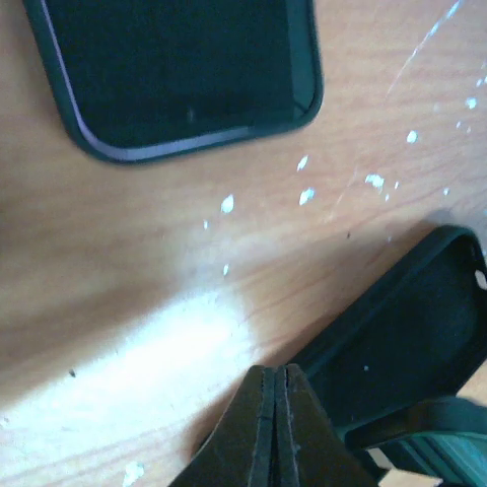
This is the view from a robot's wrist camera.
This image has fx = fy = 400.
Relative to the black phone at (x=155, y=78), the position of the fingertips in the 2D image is lower.
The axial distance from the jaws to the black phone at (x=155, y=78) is 3.4 cm.
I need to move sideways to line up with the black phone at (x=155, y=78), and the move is 3.0 cm to the left.
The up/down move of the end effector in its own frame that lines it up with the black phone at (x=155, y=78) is 6.8 cm up.
